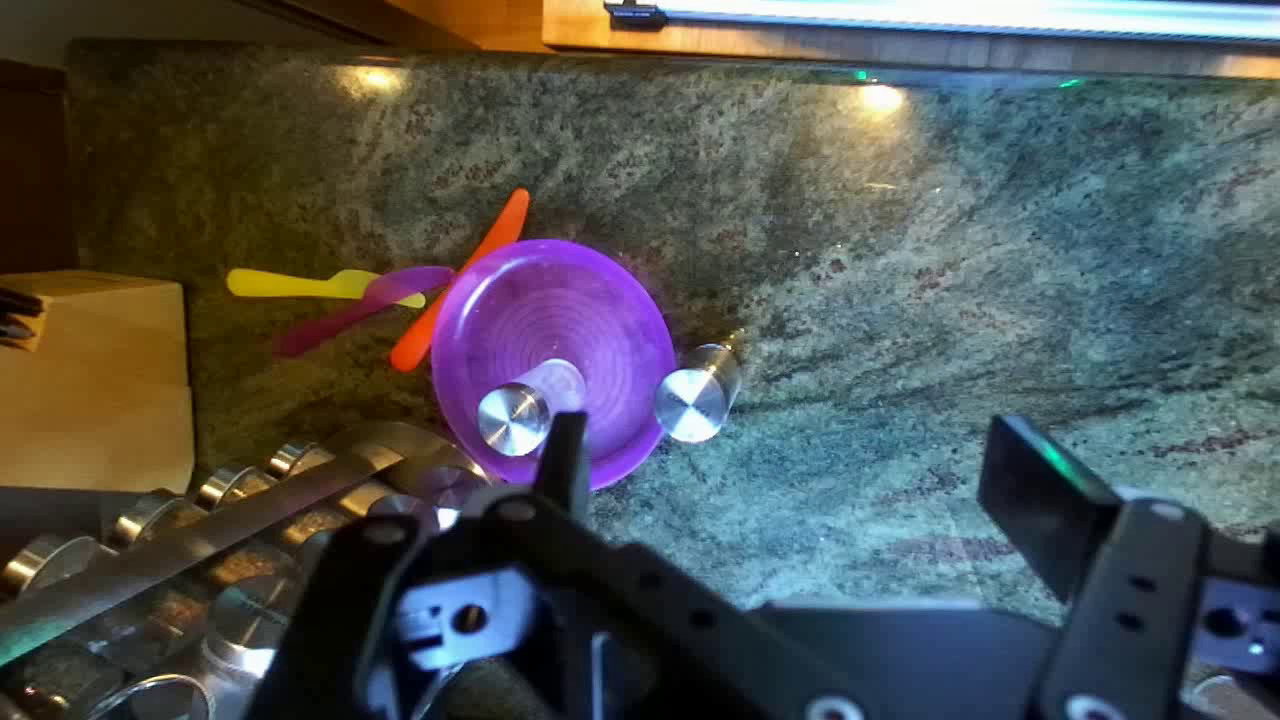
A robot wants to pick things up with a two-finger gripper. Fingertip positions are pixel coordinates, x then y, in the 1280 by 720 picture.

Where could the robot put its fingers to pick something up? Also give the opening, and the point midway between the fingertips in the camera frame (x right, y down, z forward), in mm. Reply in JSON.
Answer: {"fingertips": [[655, 363], [740, 426]], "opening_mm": 66, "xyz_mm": [33, 20, 458]}

